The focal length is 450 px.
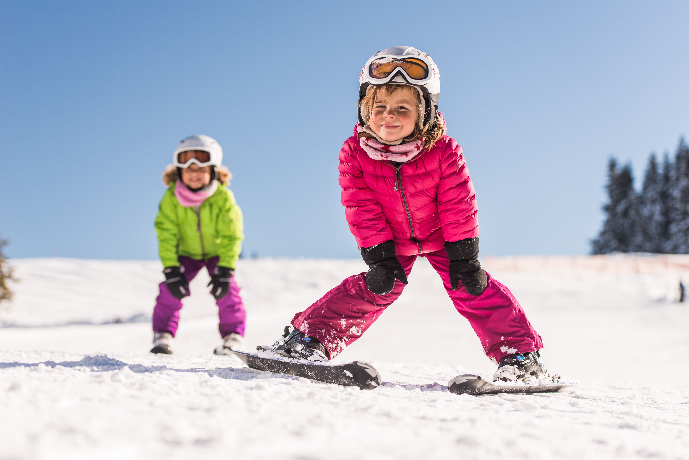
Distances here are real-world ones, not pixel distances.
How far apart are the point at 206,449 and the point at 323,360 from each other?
1.33 meters

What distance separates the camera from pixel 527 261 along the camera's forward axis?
65.3 ft

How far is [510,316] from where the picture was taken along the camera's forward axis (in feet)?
7.50

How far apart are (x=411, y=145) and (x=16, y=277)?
13.8m

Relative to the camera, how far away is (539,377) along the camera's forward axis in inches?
86.1

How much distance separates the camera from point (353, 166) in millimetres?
2395

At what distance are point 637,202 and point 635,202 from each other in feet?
1.17

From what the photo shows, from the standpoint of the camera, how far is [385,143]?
230cm

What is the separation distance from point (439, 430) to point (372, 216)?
54.8 inches

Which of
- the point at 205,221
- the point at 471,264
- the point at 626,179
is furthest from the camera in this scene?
the point at 626,179

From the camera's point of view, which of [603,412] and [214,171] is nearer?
[603,412]

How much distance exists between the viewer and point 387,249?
7.65 feet

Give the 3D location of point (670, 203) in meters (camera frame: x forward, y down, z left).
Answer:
(34.59, -2.05, -24.86)

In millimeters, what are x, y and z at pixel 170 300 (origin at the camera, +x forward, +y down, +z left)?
(3949, 613, 1516)

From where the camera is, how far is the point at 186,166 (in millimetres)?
4062

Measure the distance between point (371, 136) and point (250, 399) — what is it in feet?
4.90

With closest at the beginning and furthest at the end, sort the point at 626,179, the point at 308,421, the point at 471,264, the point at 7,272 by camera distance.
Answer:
the point at 308,421 < the point at 471,264 < the point at 7,272 < the point at 626,179

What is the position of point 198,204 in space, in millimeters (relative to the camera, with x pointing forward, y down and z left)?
(4000, -226, 1288)

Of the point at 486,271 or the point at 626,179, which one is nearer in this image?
the point at 486,271

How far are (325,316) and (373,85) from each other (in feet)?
4.03

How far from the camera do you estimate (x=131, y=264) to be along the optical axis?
1527 centimetres

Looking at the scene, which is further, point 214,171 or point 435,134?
point 214,171

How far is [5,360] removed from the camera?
6.72 ft
